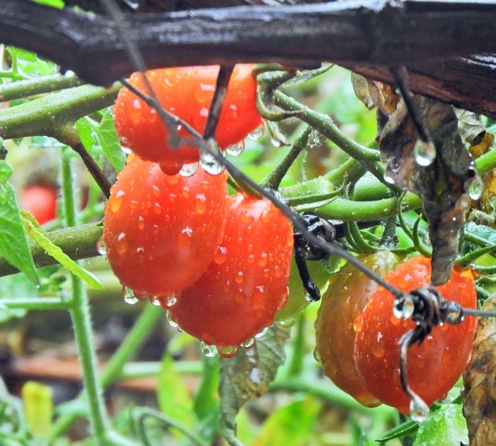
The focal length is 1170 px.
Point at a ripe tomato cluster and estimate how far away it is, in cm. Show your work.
Pixel: (194, 215)
Edges: (160, 70), (227, 353)
Span in the image = √((227 - 160)² + (353 - 70)²) = 291 px
True span ≈ 9.6 cm
Distance from the camera = focal length · true span / span in the image = 1170 · 9.6 / 291 = 38.6 cm
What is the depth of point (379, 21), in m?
0.297
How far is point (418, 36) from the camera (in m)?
0.301
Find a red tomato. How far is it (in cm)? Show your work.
Pixel: (422, 357)
Edges: (386, 403), (456, 269)
Span in the image = √((456 - 386)² + (403 - 269)²) = 151 px
True span ≈ 5.1 cm
Distance from the camera = focal length · true span / span in the image = 1170 · 5.1 / 151 = 39.5 cm
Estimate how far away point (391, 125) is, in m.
0.352
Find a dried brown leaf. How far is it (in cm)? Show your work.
Pixel: (431, 177)
Edges: (376, 83), (448, 279)
Span in the image = √((448 - 376)² + (279 - 83)²) = 209 px
True span ≈ 6.3 cm
Distance from the camera = focal length · true span / span in the image = 1170 · 6.3 / 209 = 35.3 cm
